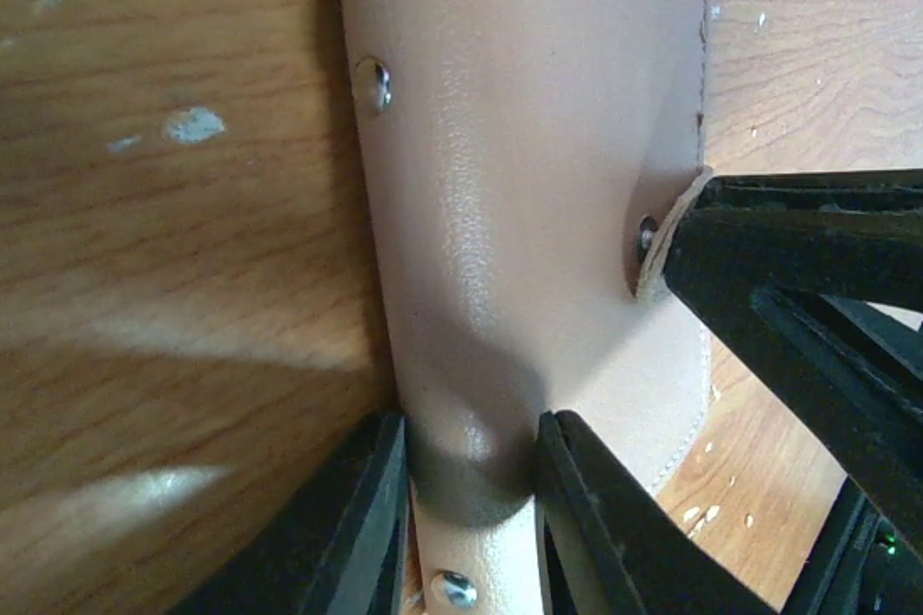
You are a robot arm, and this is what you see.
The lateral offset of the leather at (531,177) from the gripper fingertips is 8 millimeters to the right.
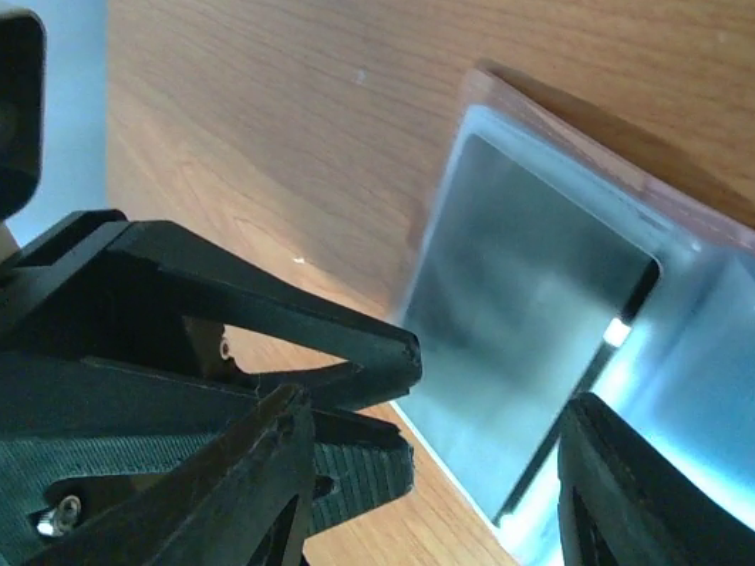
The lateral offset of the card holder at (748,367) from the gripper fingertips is 50 millimeters to the right.
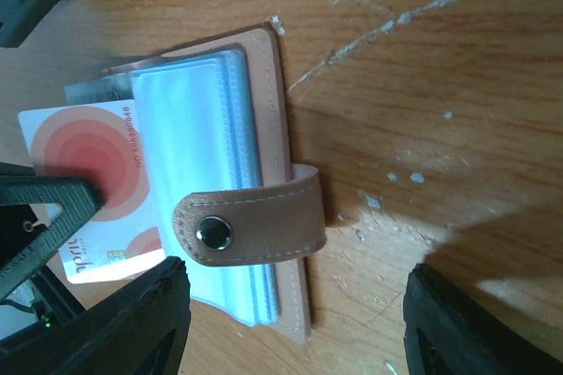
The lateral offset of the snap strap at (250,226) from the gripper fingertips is 13 millimeters to the left.
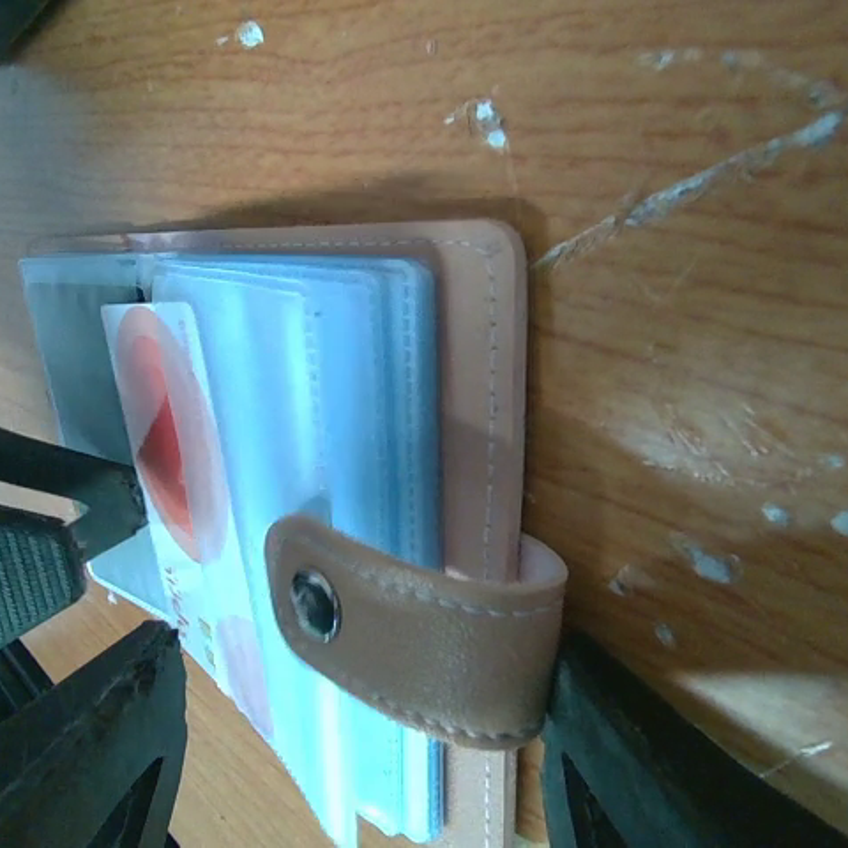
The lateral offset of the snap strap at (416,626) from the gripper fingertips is 5 millimeters to the right.
